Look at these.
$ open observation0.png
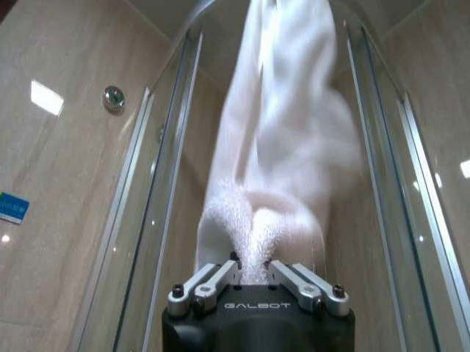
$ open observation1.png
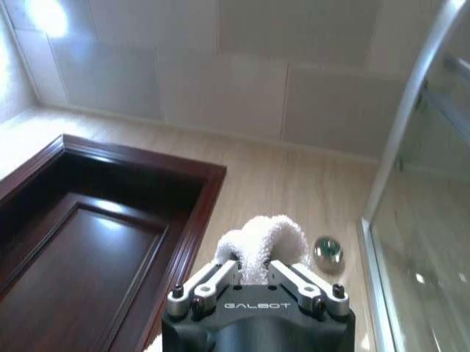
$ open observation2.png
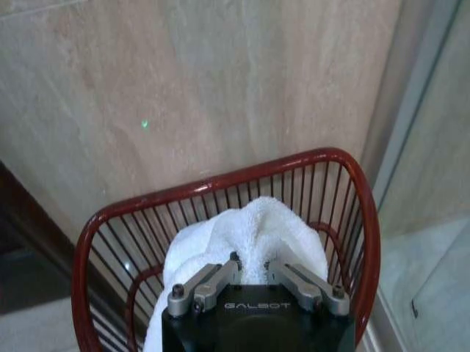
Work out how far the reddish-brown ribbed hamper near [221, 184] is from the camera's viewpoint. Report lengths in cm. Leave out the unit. 33.6
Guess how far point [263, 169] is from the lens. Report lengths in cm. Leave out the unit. 33.7
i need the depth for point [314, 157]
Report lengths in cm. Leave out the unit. 33.9
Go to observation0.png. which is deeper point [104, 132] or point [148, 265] point [104, 132]
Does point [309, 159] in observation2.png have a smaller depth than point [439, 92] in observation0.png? Yep
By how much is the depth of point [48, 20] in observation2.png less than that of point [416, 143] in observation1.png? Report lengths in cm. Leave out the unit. 38.4
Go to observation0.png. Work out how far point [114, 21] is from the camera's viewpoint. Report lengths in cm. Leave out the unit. 119.5
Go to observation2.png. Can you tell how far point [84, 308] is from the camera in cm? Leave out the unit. 29.8
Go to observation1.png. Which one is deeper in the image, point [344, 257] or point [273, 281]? point [344, 257]
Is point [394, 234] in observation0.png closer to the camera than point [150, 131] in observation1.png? Yep
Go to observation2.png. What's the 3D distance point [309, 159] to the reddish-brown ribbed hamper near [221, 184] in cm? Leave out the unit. 12.8
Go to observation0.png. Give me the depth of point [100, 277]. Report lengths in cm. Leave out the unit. 81.4
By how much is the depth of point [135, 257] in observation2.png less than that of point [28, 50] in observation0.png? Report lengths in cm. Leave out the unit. 51.6
